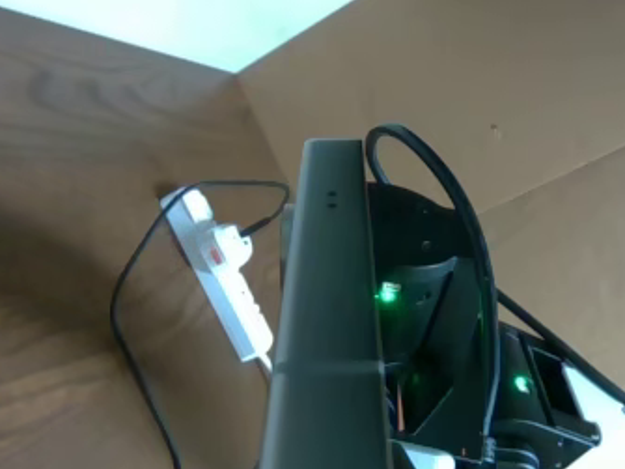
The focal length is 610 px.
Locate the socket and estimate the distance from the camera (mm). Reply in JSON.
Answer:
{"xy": [230, 277], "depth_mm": 701}

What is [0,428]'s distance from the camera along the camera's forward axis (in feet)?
1.295

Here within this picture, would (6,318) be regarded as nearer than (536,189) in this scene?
Yes

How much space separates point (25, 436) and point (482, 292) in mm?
330

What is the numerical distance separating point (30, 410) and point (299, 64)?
2.489ft

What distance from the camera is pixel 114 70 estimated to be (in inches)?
28.94

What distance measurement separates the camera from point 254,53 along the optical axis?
1049 mm

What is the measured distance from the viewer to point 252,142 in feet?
3.367

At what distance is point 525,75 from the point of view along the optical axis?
0.917 meters

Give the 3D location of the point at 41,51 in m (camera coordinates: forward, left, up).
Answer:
(0.620, 0.265, 0.179)

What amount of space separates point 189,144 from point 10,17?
0.268 m

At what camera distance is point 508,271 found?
970mm

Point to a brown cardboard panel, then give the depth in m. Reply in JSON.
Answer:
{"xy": [594, 144], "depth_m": 0.902}

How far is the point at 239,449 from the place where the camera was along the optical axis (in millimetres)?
613

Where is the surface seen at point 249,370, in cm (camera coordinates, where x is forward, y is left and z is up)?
(69.7, 7.1, -15.7)

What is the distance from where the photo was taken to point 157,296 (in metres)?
0.608

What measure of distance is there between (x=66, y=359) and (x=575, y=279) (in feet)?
2.523

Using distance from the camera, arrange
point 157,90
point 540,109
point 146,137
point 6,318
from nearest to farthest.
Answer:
point 6,318, point 146,137, point 157,90, point 540,109

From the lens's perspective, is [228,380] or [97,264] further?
[228,380]
